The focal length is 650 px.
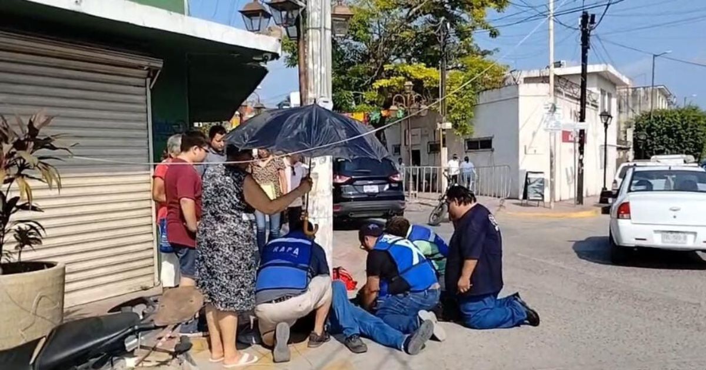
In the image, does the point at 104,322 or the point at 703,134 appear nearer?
the point at 104,322

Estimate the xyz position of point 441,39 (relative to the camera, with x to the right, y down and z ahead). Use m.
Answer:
(3.16, -5.21, 23.33)

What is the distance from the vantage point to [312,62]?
7125 millimetres

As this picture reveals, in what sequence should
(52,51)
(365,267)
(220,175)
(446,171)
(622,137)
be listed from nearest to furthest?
(220,175)
(52,51)
(365,267)
(446,171)
(622,137)

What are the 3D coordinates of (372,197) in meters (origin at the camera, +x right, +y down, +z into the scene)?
(0.43, 0.28, 14.37)

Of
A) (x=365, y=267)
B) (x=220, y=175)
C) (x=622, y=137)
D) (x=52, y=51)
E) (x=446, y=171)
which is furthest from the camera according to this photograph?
(x=622, y=137)

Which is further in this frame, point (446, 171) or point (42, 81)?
point (446, 171)

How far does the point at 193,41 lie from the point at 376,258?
393 centimetres

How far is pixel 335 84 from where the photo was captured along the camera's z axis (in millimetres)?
28500

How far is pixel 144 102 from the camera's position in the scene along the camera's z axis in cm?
836

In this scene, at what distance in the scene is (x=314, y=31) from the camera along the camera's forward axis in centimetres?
716

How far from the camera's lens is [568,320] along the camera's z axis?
22.3ft

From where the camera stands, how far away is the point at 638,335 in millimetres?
6223

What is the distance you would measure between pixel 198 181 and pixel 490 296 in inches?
118

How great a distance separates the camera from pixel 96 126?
25.3 ft

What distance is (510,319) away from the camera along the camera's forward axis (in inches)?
254

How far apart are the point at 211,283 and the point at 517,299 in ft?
10.4

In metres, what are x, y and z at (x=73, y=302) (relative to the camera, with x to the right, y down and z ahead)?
(-3.13, 1.31, 7.33)

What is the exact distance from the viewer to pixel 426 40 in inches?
1118

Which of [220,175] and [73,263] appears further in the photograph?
[73,263]

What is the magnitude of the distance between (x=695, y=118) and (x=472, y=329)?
44.1 meters

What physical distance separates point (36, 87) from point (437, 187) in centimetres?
1988

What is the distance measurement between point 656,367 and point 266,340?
3.21m
